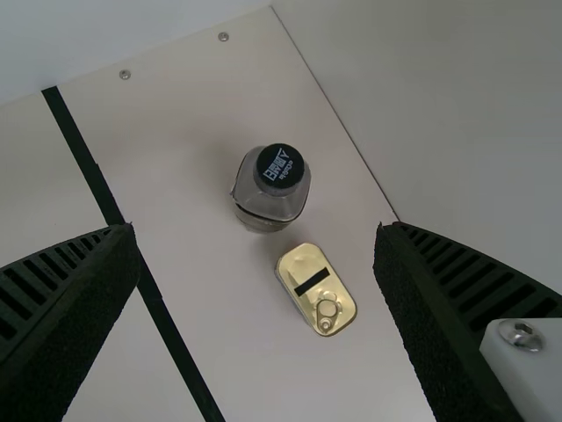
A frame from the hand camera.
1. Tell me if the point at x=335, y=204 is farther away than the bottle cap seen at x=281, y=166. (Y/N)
Y
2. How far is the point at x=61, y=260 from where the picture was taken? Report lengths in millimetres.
89
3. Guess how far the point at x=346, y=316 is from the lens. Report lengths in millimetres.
370
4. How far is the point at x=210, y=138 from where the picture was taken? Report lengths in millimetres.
437
